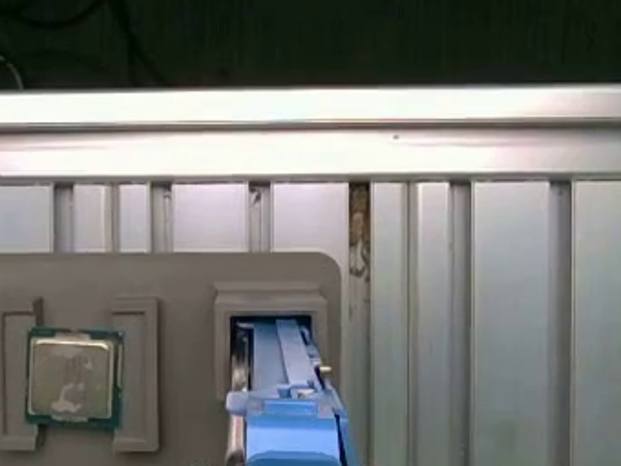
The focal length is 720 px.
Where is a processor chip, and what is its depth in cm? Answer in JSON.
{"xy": [73, 379], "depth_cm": 27.4}
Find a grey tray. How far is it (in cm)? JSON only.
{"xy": [178, 282], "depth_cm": 28.3}
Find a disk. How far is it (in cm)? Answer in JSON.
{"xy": [278, 366], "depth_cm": 18.0}
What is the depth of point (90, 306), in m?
0.281
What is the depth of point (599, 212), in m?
0.287
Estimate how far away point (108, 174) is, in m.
0.293
